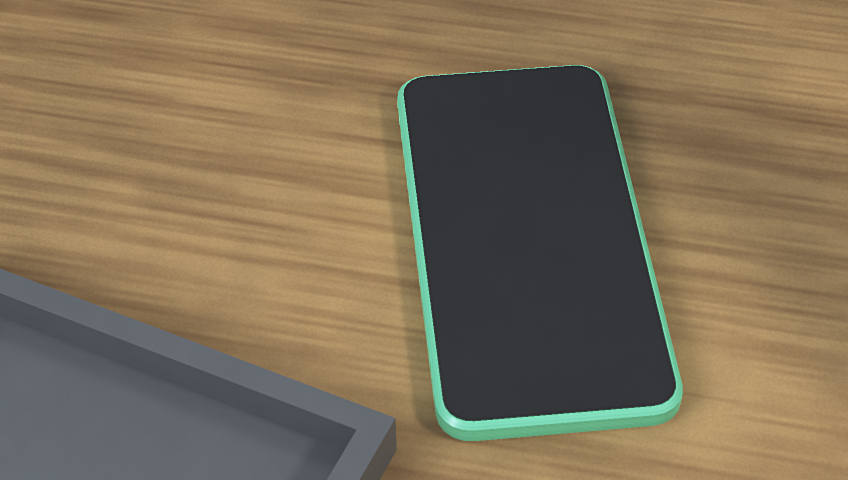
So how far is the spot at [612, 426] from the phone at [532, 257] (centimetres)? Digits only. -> 6.1
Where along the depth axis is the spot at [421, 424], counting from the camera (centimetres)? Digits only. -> 45.4
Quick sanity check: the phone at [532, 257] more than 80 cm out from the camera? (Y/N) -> N
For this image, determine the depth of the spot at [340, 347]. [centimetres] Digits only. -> 47.2
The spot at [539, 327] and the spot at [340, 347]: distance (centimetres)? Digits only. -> 5.8
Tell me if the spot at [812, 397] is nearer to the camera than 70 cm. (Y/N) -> Y
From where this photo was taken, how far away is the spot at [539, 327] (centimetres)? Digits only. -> 46.5
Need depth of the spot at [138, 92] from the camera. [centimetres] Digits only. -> 54.4
